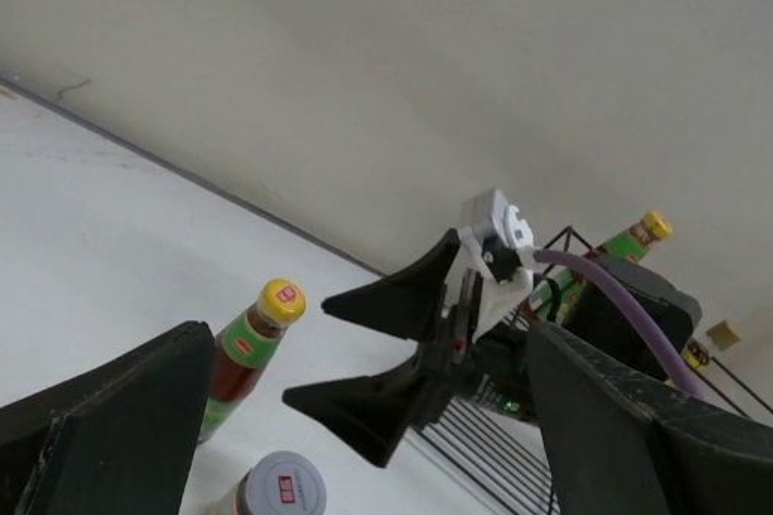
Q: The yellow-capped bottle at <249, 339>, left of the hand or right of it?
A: left
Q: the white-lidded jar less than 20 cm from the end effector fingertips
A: Nope.
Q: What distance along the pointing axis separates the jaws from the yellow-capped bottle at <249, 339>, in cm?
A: 14.5
